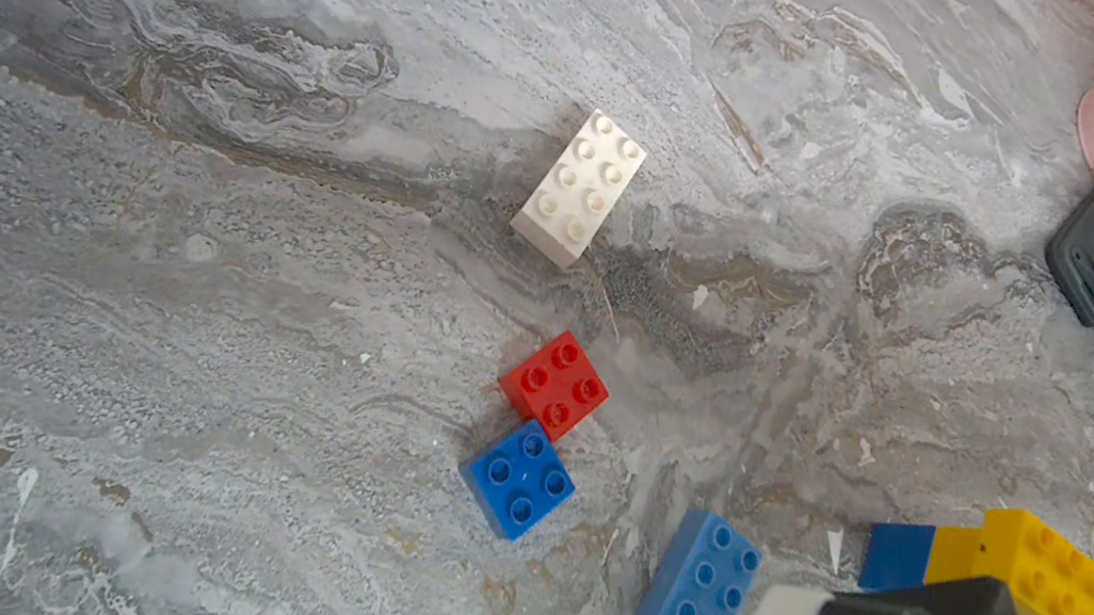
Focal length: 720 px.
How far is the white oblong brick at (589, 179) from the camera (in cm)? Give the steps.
True size ~ 6.6 cm
Edges: (536, 250), (625, 133)
Size in pixels = sqrt((625 - 536)**2 + (250 - 133)**2) = 147 px
Distance from the camera = focal length * true size / size in pixels = 720 * 6.6 / 147 = 32.3 cm
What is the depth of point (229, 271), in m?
0.267
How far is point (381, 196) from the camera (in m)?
0.298
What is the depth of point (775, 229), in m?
0.380
